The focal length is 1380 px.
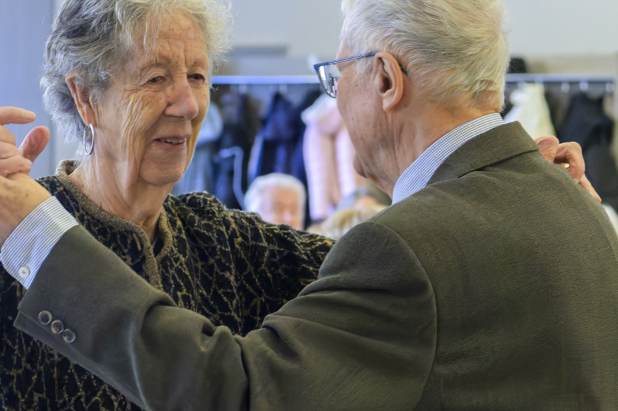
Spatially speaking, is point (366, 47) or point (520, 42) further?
point (520, 42)

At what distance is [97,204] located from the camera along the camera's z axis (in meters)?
1.75

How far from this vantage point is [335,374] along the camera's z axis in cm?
132

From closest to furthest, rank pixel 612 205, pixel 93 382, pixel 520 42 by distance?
1. pixel 93 382
2. pixel 612 205
3. pixel 520 42

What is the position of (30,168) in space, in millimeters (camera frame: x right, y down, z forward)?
(-285, -38, 1411)

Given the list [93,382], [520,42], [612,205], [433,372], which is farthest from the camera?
[520,42]

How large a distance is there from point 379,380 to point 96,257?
305mm

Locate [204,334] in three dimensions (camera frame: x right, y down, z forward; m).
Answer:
(-0.10, 0.13, 1.34)

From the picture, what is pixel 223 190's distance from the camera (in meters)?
10.0

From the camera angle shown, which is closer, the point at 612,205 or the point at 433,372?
the point at 433,372

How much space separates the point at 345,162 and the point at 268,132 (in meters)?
0.73

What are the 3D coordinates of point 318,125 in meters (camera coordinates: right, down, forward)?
(0.06, -0.54, 9.41)

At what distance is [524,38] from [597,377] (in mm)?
10516

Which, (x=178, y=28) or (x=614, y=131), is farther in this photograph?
(x=614, y=131)

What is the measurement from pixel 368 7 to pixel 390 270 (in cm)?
35

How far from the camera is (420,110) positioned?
1555mm

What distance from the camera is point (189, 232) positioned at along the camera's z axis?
185 centimetres

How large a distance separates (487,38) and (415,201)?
0.23 metres

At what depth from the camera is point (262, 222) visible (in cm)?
192

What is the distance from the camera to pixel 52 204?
140cm

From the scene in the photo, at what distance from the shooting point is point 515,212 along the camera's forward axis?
1.47m

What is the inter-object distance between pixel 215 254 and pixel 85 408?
30 centimetres

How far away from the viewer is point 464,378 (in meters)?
1.40
